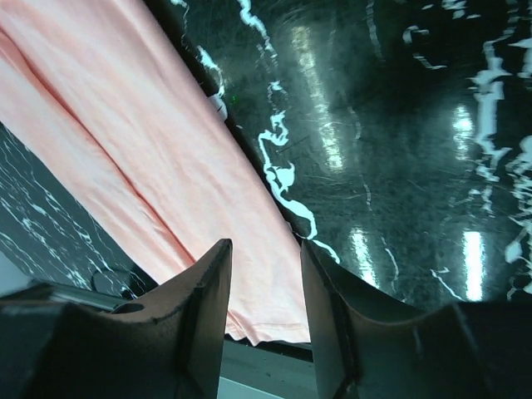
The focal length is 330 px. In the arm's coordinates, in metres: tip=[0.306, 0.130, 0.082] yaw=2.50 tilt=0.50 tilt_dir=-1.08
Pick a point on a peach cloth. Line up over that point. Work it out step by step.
Peach cloth: pixel (102, 99)
Where the gripper would land: (318, 167)
Gap right in the image ≈ -0.166 m
Gap up in the image ≈ 0.021 m
Image right, in the arm's axes = (cos(yaw), sin(yaw)) = (cos(2.50), sin(2.50)) = (-0.801, 0.598)
Image up, in the arm's axes = (-sin(yaw), cos(yaw)) = (-0.598, -0.801)
Move = gap right × image right + gap up × image up = -0.166 × (-0.801, 0.598) + 0.021 × (-0.598, -0.801) = (0.120, -0.116) m
New position = tip + move = (0.306, 0.130) + (0.120, -0.116) = (0.426, 0.014) m
Distance to move = √(0.120² + (-0.116)²) = 0.167 m
Already lined up (within 0.02 m)? 0.167 ≥ 0.02, so no
